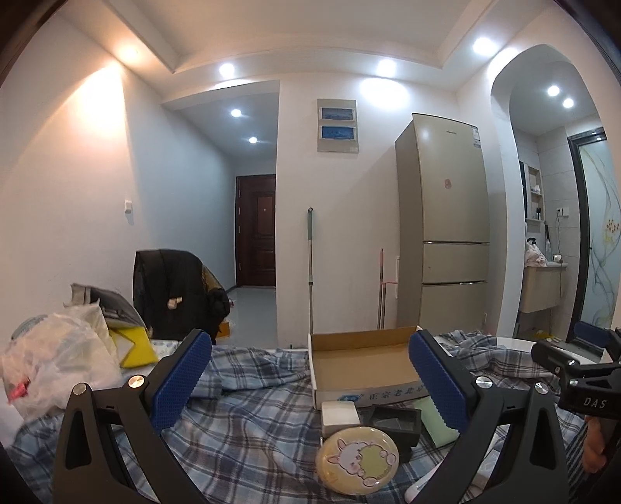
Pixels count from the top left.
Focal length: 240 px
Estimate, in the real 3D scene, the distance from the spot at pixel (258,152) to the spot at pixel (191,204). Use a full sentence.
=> The segment joining the spot at pixel (258,152) and the spot at pixel (191,204) has a length of 1.7 meters.
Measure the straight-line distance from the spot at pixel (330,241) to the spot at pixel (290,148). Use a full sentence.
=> distance from the spot at pixel (330,241) to the spot at pixel (290,148) is roughly 0.8 meters
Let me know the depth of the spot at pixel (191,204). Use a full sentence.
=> The spot at pixel (191,204) has a depth from the camera of 2.7 meters.
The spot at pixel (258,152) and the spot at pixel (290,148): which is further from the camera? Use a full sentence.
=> Of the spot at pixel (258,152) and the spot at pixel (290,148), the one sitting further away is the spot at pixel (258,152).
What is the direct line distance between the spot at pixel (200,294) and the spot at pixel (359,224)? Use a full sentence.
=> The spot at pixel (359,224) lies at a distance from the spot at pixel (200,294) of about 1.2 meters.
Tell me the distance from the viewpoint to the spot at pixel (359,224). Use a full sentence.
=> The spot at pixel (359,224) sits 1.7 meters from the camera.
